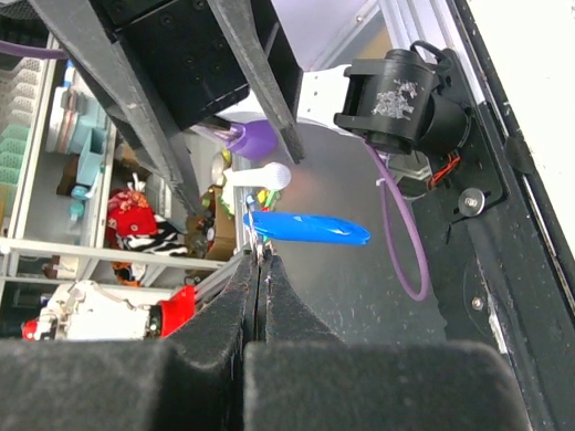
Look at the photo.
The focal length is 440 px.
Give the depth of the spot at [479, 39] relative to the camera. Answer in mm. Approximately 473 mm
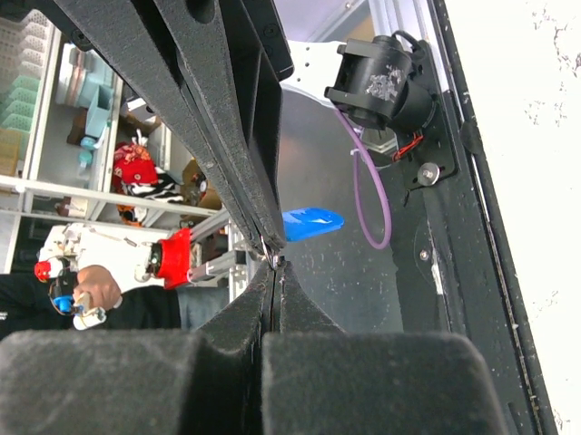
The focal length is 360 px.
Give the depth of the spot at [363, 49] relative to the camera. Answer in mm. Approximately 365 mm
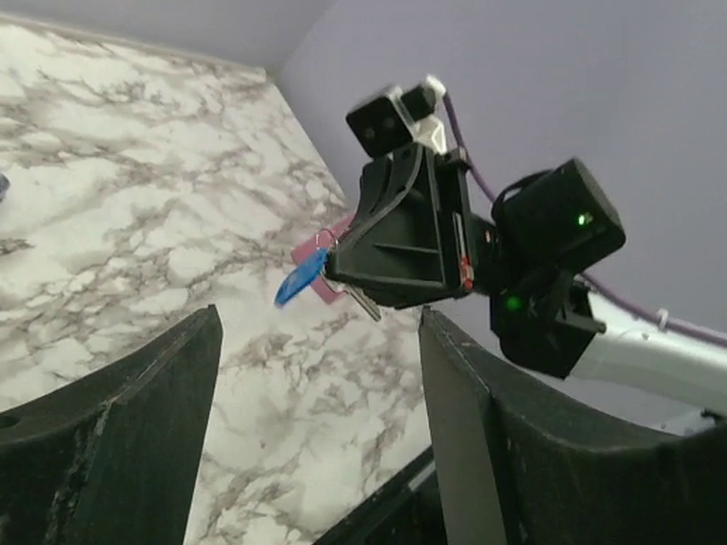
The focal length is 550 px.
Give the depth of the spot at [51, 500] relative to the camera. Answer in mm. Approximately 63 mm
